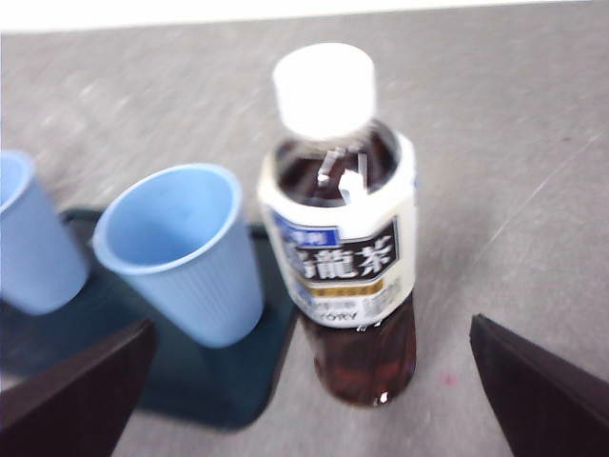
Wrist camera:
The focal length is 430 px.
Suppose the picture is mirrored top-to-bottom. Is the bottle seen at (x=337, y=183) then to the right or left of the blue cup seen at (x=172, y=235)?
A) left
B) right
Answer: B) right
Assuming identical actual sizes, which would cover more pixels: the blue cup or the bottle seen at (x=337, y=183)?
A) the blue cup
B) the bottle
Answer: B) the bottle
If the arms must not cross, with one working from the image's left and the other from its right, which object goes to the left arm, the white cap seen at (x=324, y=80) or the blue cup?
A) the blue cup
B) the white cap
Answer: A) the blue cup
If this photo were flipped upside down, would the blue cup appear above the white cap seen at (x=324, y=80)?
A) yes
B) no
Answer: A) yes
